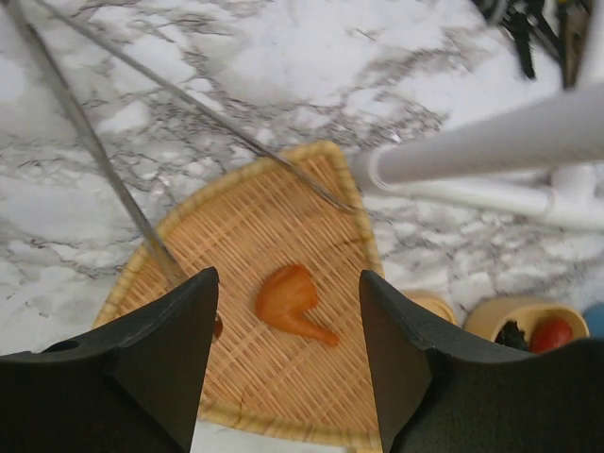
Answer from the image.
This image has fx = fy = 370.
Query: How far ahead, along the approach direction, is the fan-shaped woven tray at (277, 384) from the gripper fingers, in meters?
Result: Still 0.015 meters.
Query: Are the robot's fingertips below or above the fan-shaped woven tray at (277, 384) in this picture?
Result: The robot's fingertips appear above the fan-shaped woven tray at (277, 384) in the picture.
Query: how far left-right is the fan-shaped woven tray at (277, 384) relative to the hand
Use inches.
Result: Roughly 0.6 inches to the left.
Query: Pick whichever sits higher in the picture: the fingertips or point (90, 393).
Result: In the picture, the fingertips appear higher than point (90, 393).
